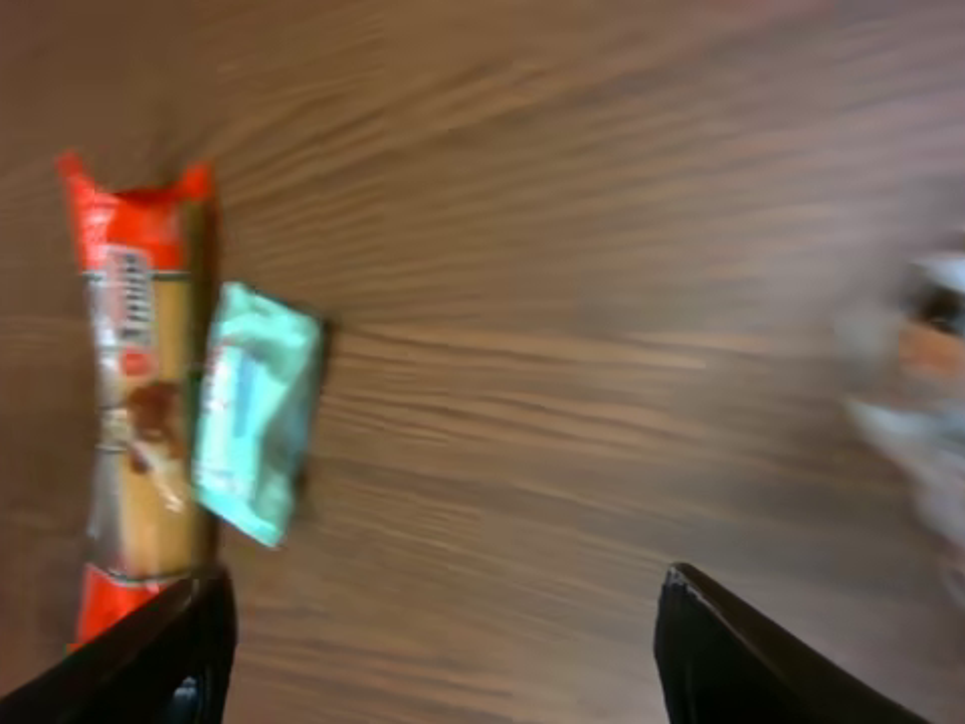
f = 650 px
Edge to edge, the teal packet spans 61 mm.
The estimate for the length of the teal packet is 126 mm.
